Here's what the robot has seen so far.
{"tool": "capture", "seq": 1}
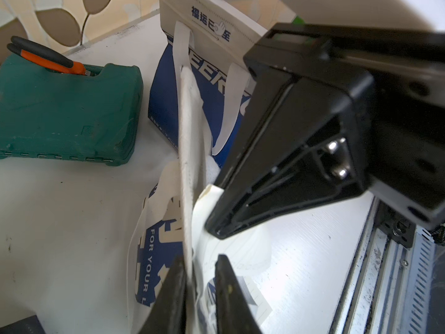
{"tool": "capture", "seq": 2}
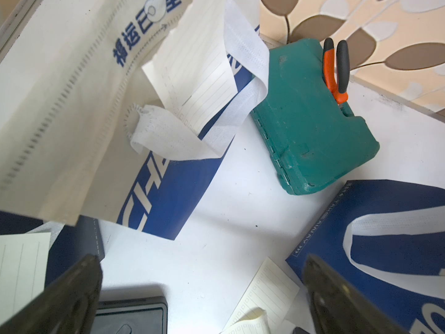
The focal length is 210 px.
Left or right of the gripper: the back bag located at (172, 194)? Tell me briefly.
Left, that's it.
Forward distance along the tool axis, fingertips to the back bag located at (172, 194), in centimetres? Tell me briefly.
8.9 cm along the approach axis.
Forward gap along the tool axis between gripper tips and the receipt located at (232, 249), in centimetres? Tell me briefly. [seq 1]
I'd say 4.1 cm.
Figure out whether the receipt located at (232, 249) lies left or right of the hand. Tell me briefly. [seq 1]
I'd say right.
